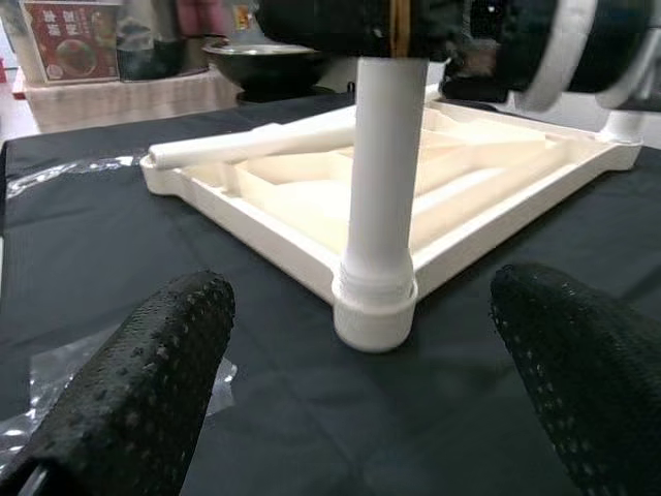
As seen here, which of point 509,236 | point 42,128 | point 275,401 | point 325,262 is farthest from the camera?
point 42,128

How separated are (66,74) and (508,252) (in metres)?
1.104

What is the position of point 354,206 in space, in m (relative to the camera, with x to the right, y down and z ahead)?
(0.012, -0.020, 0.225)

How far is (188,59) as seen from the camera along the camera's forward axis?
3.776 ft

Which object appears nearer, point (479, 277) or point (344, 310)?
point (344, 310)

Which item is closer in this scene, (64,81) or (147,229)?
(147,229)

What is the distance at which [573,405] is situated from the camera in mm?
71

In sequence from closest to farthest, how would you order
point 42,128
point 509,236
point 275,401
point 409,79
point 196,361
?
point 196,361 → point 409,79 → point 275,401 → point 509,236 → point 42,128

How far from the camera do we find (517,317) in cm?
8.9

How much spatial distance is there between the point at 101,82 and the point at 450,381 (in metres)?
1.126

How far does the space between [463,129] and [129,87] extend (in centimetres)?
85.6

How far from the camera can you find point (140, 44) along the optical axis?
3.440ft

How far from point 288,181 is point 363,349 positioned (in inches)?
9.91

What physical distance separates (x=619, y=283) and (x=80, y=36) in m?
1.175

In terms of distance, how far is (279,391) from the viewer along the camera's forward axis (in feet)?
0.809

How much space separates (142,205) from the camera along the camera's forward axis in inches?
17.41

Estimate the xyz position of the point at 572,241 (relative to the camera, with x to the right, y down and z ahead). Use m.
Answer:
(0.218, -0.002, 0.380)

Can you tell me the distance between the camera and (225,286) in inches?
3.91

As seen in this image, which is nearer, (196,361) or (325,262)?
(196,361)

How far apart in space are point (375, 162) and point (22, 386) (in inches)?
9.53

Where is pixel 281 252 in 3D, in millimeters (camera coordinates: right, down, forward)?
(-40, 7, 325)

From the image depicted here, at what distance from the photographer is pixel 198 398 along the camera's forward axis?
7.6 centimetres

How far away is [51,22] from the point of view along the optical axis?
0.959 m
